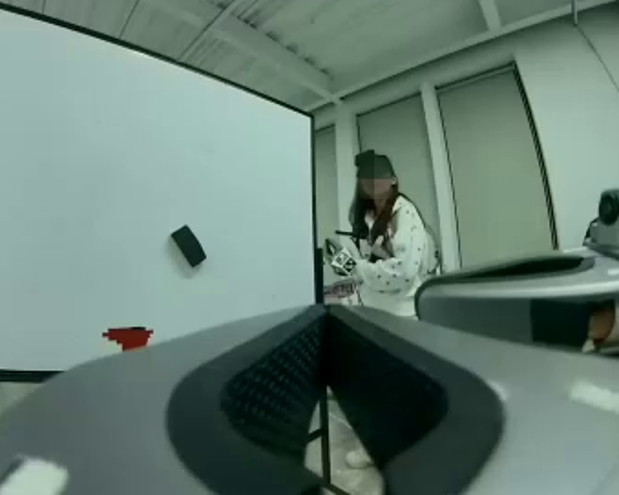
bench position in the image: Not in the image.
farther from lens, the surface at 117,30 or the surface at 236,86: The surface at 117,30.
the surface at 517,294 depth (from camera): 9.1 centimeters.
